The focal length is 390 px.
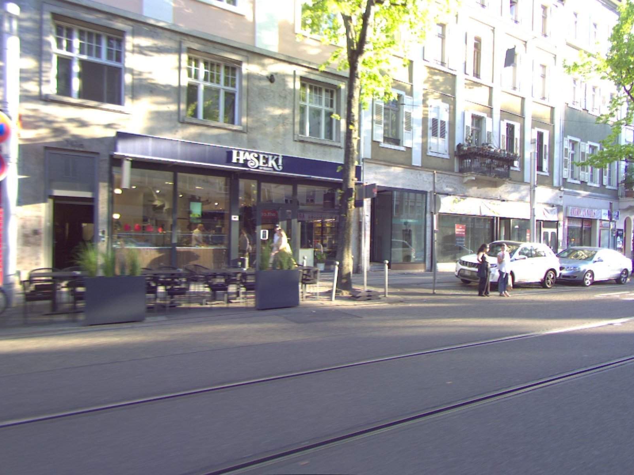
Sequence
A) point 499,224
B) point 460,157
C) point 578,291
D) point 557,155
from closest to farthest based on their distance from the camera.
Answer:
point 578,291 → point 460,157 → point 499,224 → point 557,155

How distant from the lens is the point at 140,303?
725 cm

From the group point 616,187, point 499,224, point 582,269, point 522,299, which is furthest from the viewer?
point 616,187

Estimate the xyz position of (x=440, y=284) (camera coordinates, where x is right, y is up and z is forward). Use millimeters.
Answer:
(4173, -1505, 13191)

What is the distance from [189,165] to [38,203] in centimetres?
428

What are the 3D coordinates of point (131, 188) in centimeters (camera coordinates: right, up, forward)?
(-803, 204, 1683)

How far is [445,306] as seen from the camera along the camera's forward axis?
9073mm

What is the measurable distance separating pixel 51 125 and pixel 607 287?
18.2m

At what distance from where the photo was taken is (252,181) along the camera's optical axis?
613 inches

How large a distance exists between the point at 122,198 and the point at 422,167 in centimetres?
1321

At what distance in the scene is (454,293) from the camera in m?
11.3

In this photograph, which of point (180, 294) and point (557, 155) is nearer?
point (180, 294)

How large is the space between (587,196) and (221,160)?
2427 cm

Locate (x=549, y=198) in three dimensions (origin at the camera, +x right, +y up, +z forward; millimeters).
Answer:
(13424, 2192, 22750)

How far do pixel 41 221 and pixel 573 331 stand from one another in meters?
12.8

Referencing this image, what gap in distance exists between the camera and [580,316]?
8.13 meters

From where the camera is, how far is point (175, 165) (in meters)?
12.5

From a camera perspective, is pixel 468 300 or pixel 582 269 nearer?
pixel 468 300

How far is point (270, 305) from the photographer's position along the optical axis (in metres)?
8.59

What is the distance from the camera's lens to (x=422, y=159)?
17872 mm

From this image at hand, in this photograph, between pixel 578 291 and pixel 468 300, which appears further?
pixel 578 291

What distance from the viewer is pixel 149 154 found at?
1101 centimetres

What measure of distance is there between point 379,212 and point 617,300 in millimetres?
11079
